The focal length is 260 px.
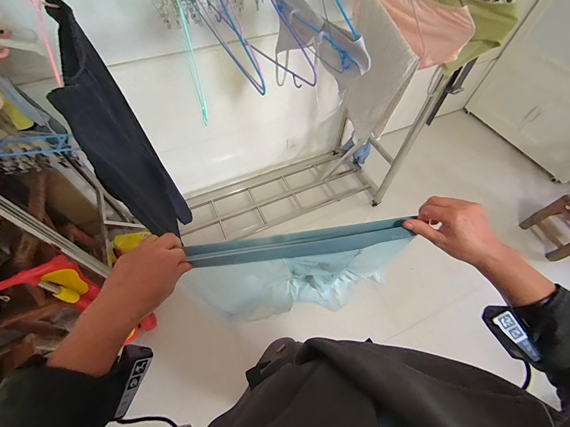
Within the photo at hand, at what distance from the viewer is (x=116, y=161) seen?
518 mm

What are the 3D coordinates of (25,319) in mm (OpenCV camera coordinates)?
(-1148, 470, 1157)

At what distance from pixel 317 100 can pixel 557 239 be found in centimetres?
171.6

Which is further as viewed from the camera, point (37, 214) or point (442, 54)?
point (37, 214)

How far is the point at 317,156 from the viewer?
187.1cm

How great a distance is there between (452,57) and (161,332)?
63.05 inches

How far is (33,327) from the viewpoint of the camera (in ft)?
3.886

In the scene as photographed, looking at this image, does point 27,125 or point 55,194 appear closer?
point 27,125

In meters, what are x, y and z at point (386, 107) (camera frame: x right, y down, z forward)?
(0.318, -0.333, 0.821)

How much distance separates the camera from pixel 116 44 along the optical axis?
1.000 meters

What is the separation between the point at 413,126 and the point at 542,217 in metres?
1.078

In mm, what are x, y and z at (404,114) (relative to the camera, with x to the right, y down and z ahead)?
(772, -643, 1692)

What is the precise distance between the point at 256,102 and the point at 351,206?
88.1 centimetres

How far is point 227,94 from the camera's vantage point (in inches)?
56.18

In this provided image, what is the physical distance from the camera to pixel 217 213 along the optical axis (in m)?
1.635

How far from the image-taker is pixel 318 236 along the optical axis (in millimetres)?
416

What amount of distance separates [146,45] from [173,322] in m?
1.277

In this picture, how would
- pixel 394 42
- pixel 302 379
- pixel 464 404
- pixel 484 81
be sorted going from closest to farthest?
pixel 464 404 → pixel 302 379 → pixel 394 42 → pixel 484 81

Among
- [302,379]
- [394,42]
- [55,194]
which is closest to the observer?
[302,379]

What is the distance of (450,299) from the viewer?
1506mm

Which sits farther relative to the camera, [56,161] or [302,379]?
[56,161]

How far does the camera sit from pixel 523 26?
5.792 ft

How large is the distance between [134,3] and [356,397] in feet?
4.134
